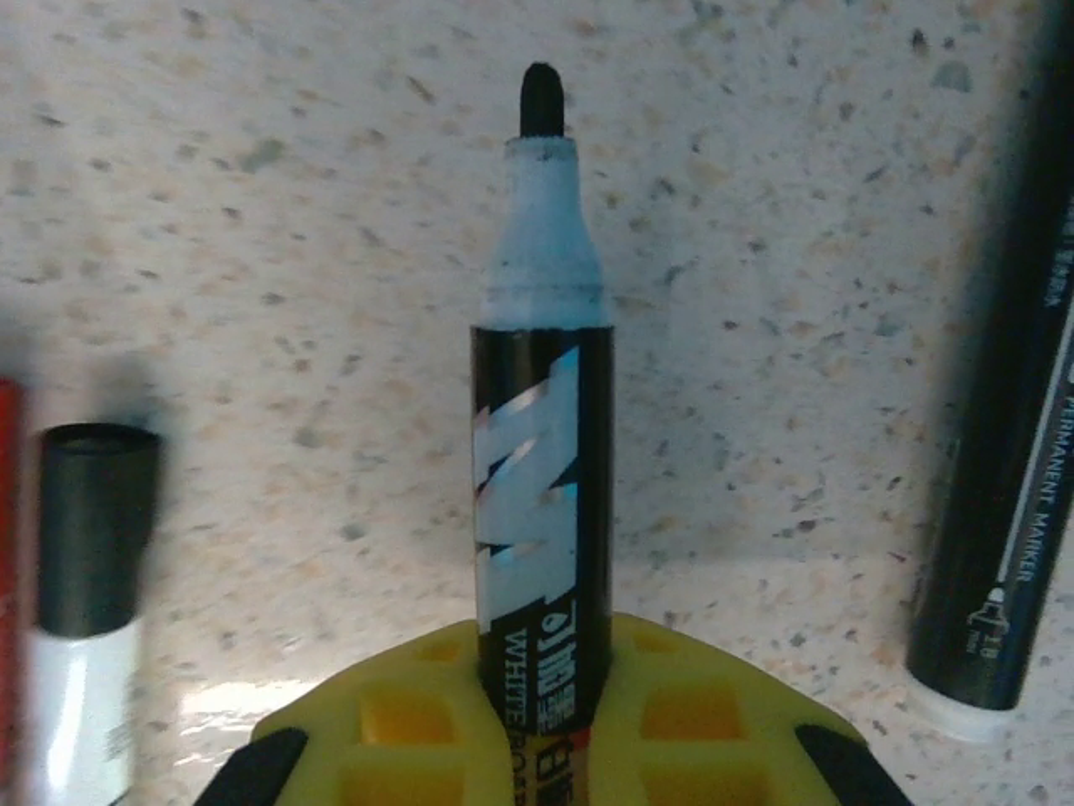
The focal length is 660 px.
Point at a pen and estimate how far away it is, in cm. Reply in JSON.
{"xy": [542, 336], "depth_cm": 6.2}
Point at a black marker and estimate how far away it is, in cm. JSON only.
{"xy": [1012, 486], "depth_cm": 9.1}
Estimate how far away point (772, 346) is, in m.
0.101
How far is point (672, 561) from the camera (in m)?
0.109
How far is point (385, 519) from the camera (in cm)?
11.0
